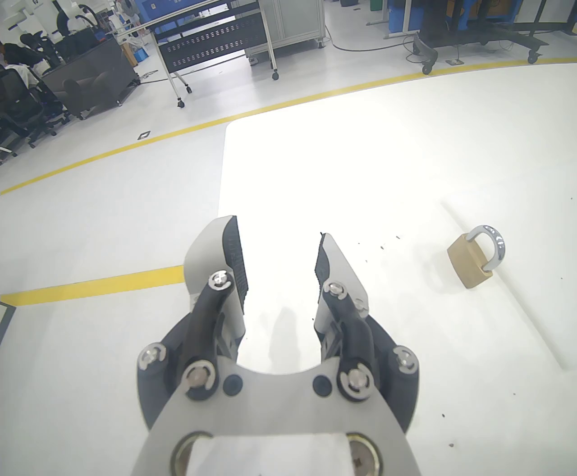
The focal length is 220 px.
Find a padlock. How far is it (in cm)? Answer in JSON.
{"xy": [466, 267], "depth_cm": 19.8}
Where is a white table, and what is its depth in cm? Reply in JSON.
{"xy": [361, 158], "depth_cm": 32.6}
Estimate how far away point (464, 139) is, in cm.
30.6
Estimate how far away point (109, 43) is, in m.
2.661
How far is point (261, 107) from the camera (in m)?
1.885
